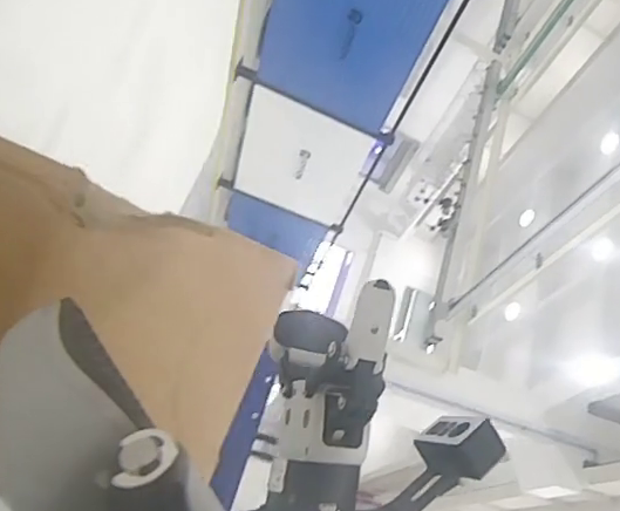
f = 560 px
How far from the camera would you say pixel (56, 318) is, in metres?

0.1m.

How far from the camera would you say pixel (362, 227) is, in metres?

7.7m.

How far from the camera would you say pixel (380, 108) is, in metres?

4.0m.

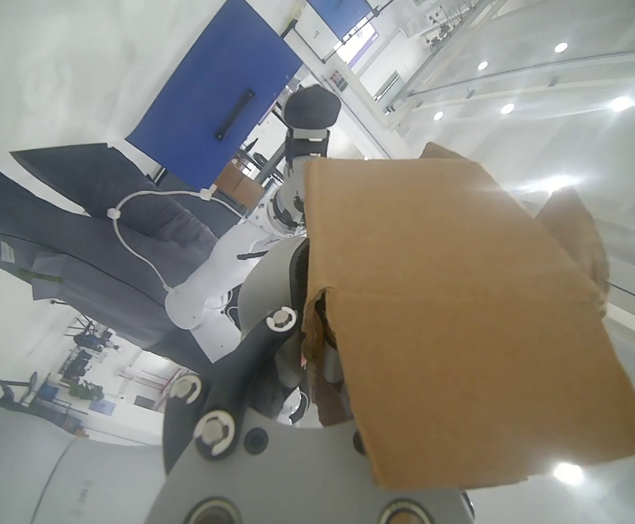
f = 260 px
How far from the camera would you say pixel (372, 125) is, in metres?

6.0m.

How far from the camera would you say pixel (568, 162) is, in metres?

3.8m.

How far from the camera would you say pixel (360, 39) is, in metres?

5.6m.

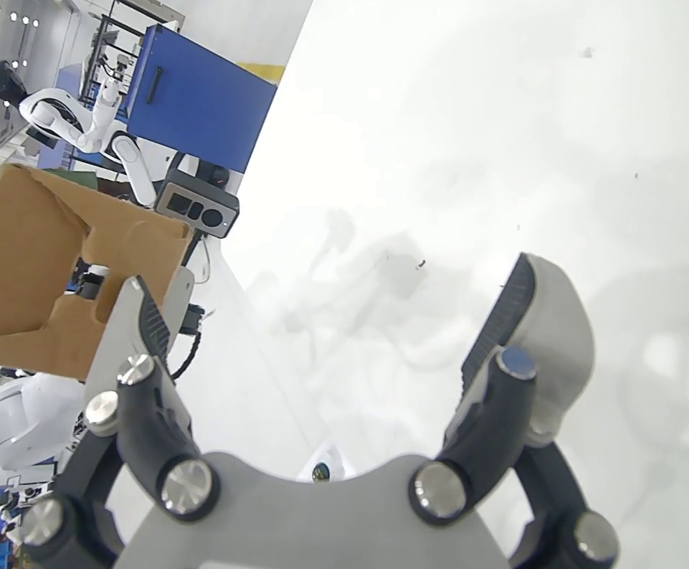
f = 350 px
How far from the camera would you say pixel (644, 11) is, in metres?

0.2m.

How far from the camera would you say pixel (626, 428) is, in metres?

0.2m.

How far from the camera would you say pixel (539, 129) is, in metres?

0.3m.

